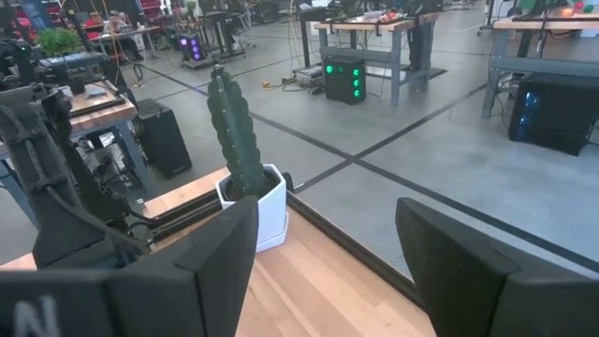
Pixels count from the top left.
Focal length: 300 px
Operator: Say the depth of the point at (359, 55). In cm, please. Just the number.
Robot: 348.7
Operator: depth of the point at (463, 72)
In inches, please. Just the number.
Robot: 158.6
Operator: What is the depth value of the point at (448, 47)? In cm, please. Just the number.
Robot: 513.2
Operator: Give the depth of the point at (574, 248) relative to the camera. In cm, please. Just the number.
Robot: 149.5
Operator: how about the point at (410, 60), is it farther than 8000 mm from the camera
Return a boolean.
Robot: false
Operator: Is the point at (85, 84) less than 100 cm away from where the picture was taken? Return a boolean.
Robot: false
